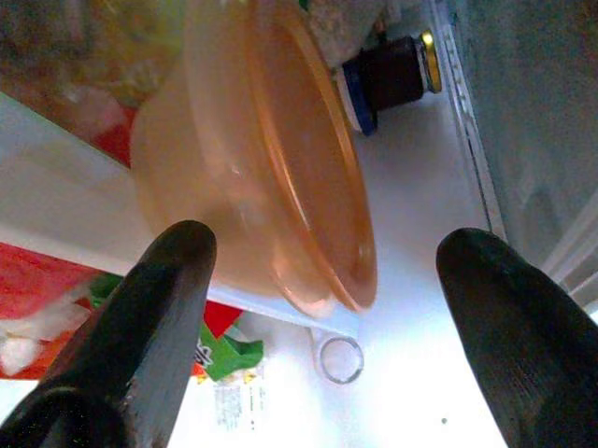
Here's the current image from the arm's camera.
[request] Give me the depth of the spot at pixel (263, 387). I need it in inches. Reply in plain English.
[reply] From the lens, the spot at pixel (263, 387) is about 16.1 inches away.
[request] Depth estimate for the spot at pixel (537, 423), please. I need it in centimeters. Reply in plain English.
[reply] Along the camera's viewing axis, the spot at pixel (537, 423) is 6.3 centimeters out.
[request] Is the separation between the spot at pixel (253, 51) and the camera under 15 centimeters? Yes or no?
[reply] yes
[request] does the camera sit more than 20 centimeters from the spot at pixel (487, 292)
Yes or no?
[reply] no
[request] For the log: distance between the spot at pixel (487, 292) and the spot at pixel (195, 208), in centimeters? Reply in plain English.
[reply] The actual distance between the spot at pixel (487, 292) and the spot at pixel (195, 208) is close to 7.6 centimeters.
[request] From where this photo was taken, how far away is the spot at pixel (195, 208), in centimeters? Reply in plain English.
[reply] The distance between the lens and the spot at pixel (195, 208) is 10.7 centimeters.
